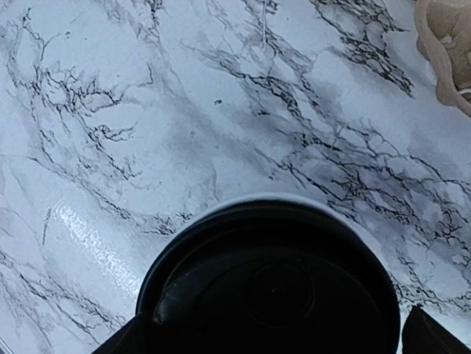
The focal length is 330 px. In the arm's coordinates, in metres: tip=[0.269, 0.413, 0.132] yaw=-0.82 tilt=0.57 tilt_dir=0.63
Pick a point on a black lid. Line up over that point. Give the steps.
Black lid: at (270, 303)
Where the gripper would land: (279, 334)
Error right in the image ≈ -0.003 m
Error up in the image ≈ 0.014 m
Image right, in the arm's axes = (cos(yaw), sin(yaw)) = (cos(-0.82), sin(-0.82)) = (0.682, -0.731)
Image up, in the arm's axes = (-sin(yaw), cos(yaw)) = (0.731, 0.682)
Move = error right · image right + error up · image up = -0.003 · (0.682, -0.731) + 0.014 · (0.731, 0.682) = (0.008, 0.012) m
Goal = tip + move = (0.269, 0.413) + (0.008, 0.012) = (0.277, 0.425) m
Distance to move = √(0.008² + 0.012²) = 0.014 m
Lined up to begin with (within 0.02 m)? 0.014 < 0.02, so yes
